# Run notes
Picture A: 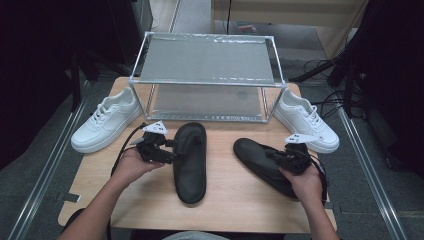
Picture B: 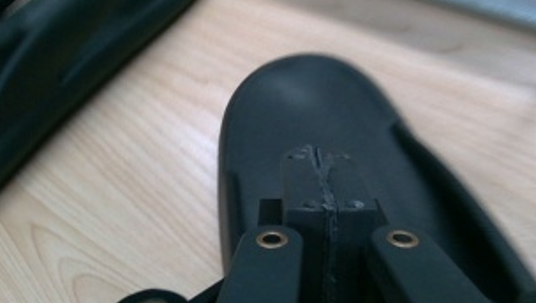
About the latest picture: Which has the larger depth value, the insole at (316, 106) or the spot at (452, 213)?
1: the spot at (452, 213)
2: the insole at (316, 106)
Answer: 2
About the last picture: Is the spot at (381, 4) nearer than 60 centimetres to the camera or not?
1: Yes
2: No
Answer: 1
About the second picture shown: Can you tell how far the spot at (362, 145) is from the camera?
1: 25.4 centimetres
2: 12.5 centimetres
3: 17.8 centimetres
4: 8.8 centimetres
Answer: 3
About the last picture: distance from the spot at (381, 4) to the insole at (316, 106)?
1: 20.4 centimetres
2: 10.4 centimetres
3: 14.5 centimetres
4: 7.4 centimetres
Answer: 2
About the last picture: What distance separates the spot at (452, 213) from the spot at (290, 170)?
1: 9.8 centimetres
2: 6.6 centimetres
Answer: 1
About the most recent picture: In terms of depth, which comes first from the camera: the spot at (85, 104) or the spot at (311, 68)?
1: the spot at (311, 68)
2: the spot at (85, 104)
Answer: 1
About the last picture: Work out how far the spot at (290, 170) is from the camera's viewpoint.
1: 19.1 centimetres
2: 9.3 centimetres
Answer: 2
